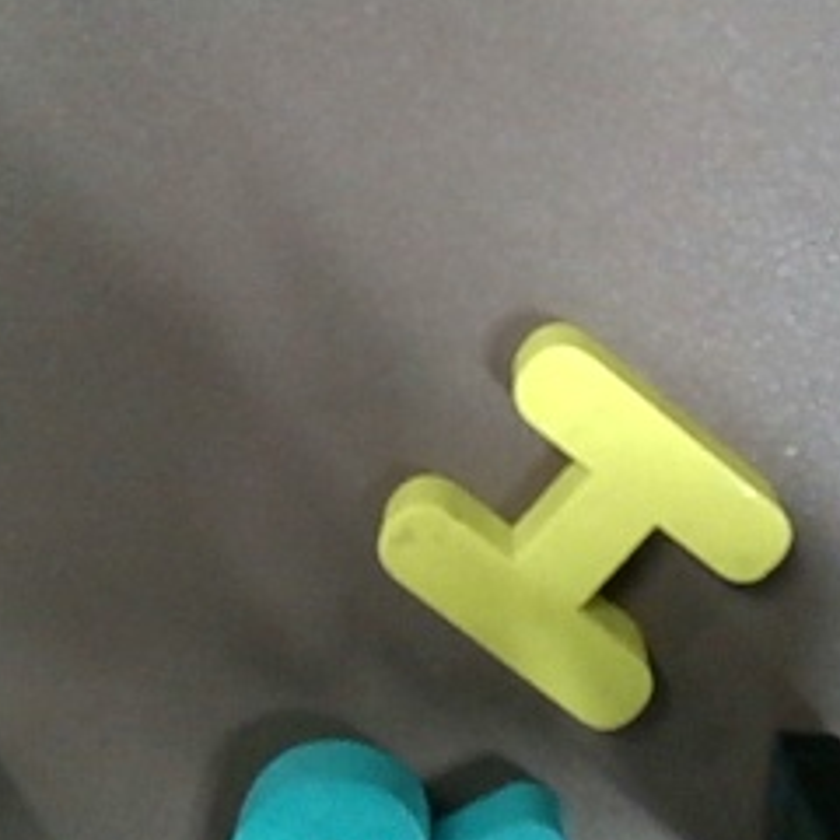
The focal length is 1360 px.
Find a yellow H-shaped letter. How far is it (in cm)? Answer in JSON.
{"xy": [512, 586], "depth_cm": 13.1}
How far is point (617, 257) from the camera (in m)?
0.133
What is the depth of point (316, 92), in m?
0.130
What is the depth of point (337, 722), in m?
0.143
